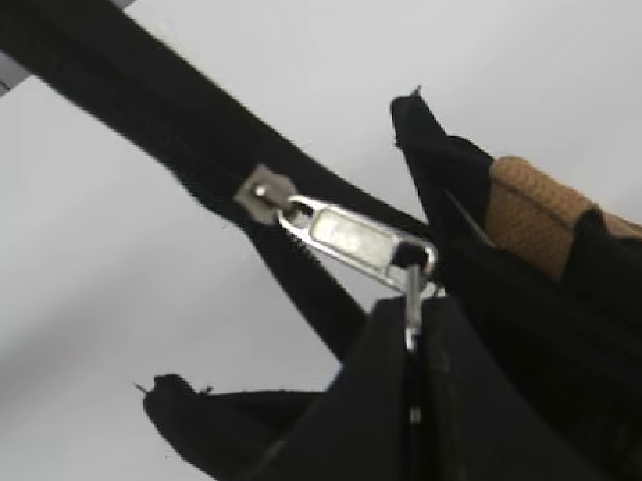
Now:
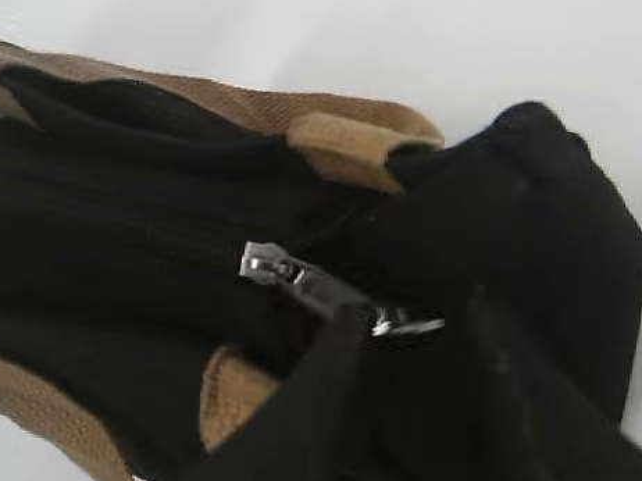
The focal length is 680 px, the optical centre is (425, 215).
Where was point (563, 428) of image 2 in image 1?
on the gripper
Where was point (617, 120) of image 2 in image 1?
out of view
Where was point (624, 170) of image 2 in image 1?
out of view
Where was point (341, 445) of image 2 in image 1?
on the gripper
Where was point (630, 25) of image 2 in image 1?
out of view
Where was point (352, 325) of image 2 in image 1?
on the gripper
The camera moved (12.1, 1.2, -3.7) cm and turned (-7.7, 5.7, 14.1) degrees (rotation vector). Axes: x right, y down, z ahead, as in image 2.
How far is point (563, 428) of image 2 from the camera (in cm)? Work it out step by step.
Match in image 1: it moves with the camera, so can't triangulate
Estimated depth ≈ 7.9 cm
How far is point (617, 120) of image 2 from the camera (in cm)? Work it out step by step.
Match in image 1: out of view, so can't triangulate
Estimated depth ≈ 30.9 cm
